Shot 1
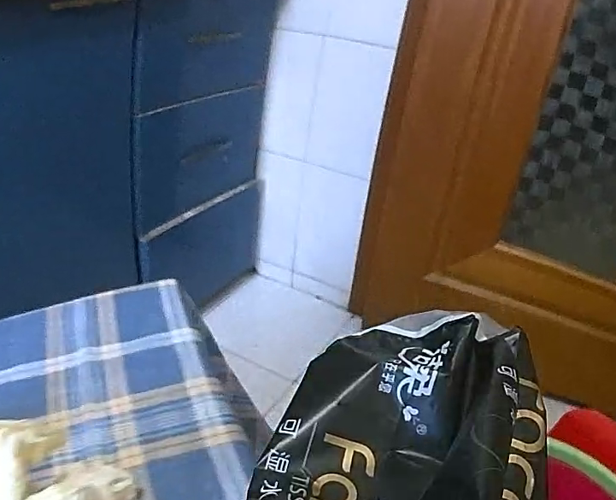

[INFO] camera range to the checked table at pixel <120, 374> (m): 0.298
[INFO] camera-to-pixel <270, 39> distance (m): 1.109
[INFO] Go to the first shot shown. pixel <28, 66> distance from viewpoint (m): 0.638
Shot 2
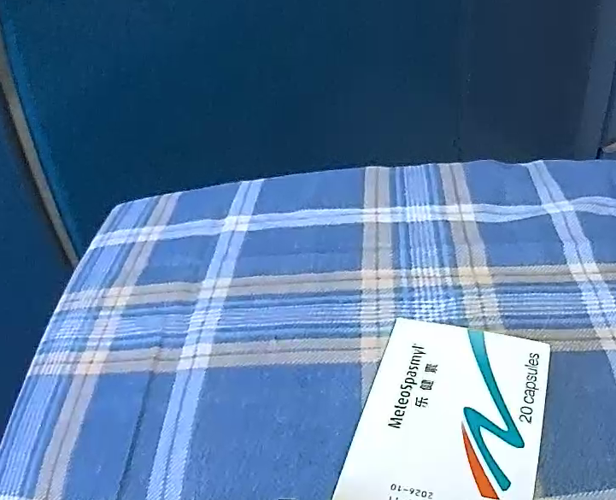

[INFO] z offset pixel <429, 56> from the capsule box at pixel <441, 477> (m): 0.439
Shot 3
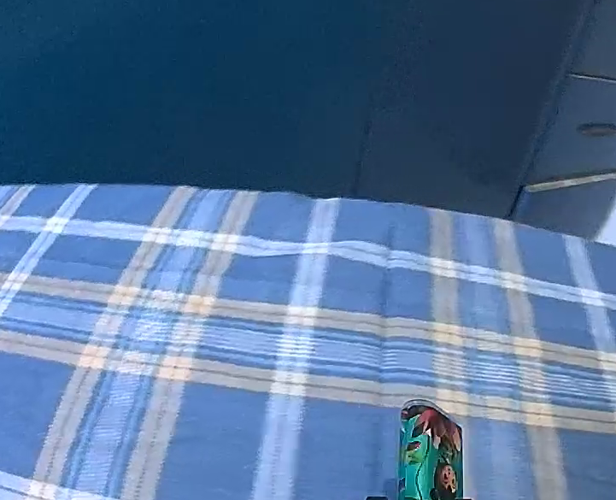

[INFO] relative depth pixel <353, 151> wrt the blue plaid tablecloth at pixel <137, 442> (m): 0.492
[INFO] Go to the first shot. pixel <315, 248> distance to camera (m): 1.297
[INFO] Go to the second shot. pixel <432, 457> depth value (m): 0.118
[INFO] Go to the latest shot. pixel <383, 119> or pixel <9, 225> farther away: pixel <383, 119>
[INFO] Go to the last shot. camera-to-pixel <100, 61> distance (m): 0.441
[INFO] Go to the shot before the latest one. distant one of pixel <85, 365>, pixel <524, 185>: pixel <524, 185>
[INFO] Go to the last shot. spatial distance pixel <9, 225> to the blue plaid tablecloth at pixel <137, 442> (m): 0.181
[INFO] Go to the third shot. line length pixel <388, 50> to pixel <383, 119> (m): 0.099
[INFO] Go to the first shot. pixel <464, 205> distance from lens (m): 0.975
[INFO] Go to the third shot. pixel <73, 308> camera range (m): 0.234
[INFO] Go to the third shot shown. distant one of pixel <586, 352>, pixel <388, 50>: pixel <388, 50>
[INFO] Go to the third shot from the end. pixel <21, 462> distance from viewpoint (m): 0.152
